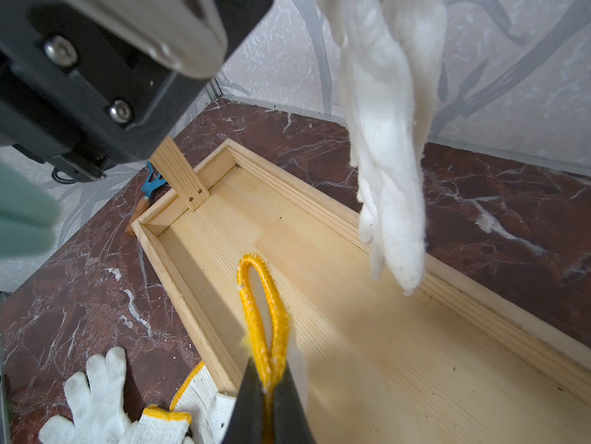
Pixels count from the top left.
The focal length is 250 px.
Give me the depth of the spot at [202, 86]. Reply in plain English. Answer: Looks like 8.2 cm.
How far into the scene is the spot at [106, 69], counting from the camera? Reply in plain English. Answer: Close to 7.6 cm.
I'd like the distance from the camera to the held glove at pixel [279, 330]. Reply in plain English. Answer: 8.9 cm from the camera.
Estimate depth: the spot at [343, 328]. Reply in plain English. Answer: Somewhere near 29.4 cm.
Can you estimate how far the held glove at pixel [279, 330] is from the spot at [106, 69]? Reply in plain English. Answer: Estimated: 10.2 cm.
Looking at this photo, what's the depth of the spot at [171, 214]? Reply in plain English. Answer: Close to 44.1 cm.
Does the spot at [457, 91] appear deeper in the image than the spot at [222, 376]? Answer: yes
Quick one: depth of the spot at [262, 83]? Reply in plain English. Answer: It's 60.4 cm away.
